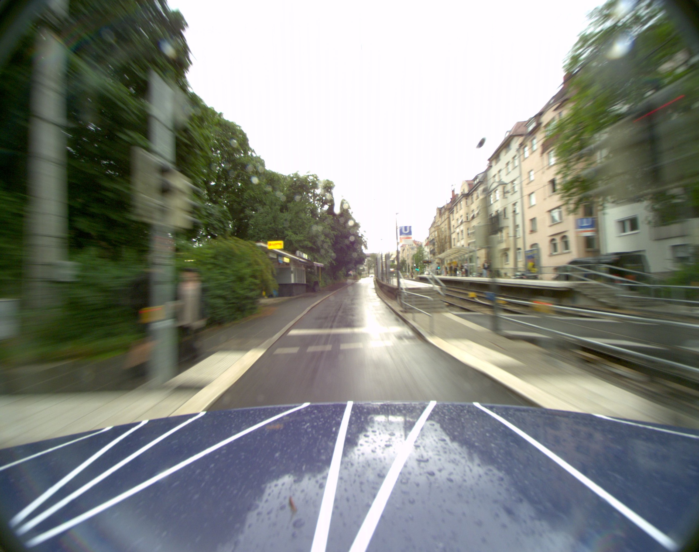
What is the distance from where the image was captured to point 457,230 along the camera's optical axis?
188ft

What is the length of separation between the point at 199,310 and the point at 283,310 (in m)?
7.42

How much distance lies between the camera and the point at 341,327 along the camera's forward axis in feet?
26.4

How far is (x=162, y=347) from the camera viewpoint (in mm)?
3352

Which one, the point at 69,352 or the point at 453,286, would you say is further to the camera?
the point at 453,286

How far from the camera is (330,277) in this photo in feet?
110

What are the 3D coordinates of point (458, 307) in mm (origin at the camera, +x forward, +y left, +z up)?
(13866, -6046, -1616)

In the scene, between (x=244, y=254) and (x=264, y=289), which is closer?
(x=244, y=254)

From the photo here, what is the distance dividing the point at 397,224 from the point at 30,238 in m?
13.3

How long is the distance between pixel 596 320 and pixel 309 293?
59.2 feet

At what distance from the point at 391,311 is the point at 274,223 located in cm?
1751

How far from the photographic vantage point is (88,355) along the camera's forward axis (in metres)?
4.57

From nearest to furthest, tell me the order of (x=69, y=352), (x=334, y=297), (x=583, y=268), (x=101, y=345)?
(x=69, y=352) → (x=101, y=345) → (x=583, y=268) → (x=334, y=297)

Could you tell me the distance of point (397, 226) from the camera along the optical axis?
519 inches

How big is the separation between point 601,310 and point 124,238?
19.2 meters

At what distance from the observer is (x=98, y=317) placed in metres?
5.07

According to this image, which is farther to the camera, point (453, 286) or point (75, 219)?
point (453, 286)

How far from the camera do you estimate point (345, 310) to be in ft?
38.9

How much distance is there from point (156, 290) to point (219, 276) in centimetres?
692

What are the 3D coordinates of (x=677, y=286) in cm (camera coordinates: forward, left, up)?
(1248, -1659, -40)

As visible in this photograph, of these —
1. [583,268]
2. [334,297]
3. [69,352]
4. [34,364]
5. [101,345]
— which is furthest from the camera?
[334,297]

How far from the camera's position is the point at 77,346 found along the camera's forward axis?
472cm

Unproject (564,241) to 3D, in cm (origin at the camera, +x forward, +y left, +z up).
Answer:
(2671, -2320, 409)
